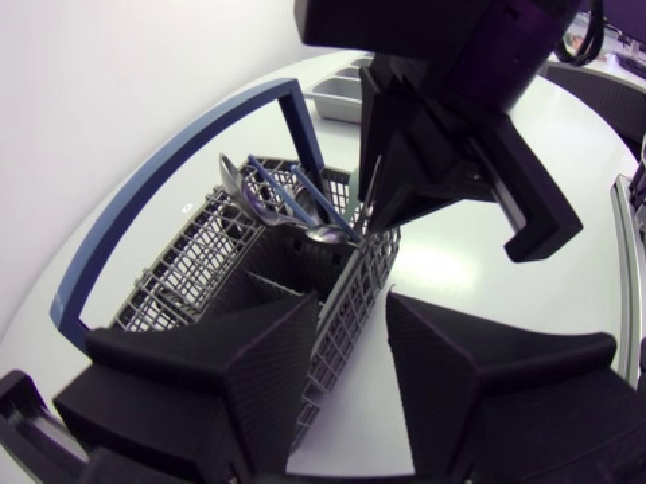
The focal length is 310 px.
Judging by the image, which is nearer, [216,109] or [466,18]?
[466,18]

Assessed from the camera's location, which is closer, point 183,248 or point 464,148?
point 464,148

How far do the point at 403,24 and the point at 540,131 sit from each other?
0.543m

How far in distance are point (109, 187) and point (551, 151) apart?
0.880 m

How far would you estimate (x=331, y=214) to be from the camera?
212 millimetres

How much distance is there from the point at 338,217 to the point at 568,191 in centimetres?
37.3

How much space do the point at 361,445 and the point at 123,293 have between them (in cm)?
36.1

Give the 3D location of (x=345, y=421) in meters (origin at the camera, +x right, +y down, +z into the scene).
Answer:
(0.016, 0.159, 0.235)

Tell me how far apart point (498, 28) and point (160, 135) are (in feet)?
2.421

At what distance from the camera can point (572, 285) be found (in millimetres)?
257

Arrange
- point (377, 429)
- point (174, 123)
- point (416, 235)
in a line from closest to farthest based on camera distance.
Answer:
point (377, 429) → point (416, 235) → point (174, 123)

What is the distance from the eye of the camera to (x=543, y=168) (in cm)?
8.0

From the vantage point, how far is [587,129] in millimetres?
418

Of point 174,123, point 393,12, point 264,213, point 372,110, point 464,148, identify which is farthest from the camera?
point 174,123

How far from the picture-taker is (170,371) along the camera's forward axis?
43 mm

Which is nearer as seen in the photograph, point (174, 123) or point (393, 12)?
point (393, 12)

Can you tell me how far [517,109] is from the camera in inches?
19.08

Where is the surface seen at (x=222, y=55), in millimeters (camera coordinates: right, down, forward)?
(-281, -489, 675)

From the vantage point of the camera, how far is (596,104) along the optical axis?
4.068 feet

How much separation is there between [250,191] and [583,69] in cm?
122.7

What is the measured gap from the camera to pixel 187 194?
1.555 ft

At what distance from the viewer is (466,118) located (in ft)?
0.303

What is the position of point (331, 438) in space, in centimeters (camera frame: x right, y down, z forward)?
(0.4, 17.3, 22.7)
